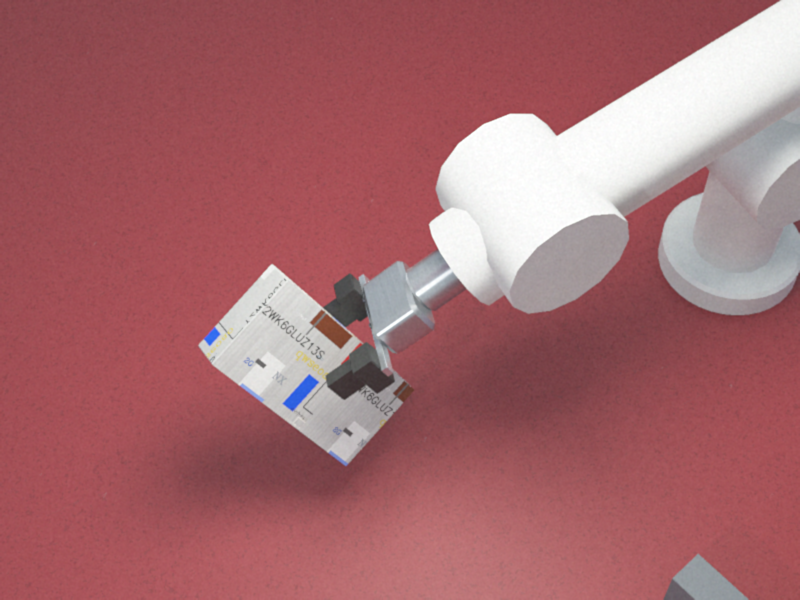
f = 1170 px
### Is the surface at (726,369) at a shallower depth than the box near (297,363)? (Y/N)
N

### Depth of the surface at (652,269) minus depth of the surface at (491,223)? Round it. Reply in plain English.
Along the optical axis, the surface at (652,269) is offset behind the surface at (491,223) by 13 inches.

### Which is more close to camera, the surface at (732,143) or the surface at (435,199)? Reply in plain English.
From the camera's viewpoint, the closer of the surface at (732,143) and the surface at (435,199) is the surface at (732,143).

### The surface at (675,289) is how far from the camera? Round it. Reply in plain English.
The surface at (675,289) appears at a camera distance of 48 inches.

### Between the surface at (635,220) and the surface at (435,199), how far is it? Round it. Reply in plain English.
The surface at (435,199) and the surface at (635,220) sit about 9 inches from each other.

### I want to know how far the surface at (635,220) is from the camera. Round it. Reply in plain English.
In this image, the depth of the surface at (635,220) is roughly 50 inches.

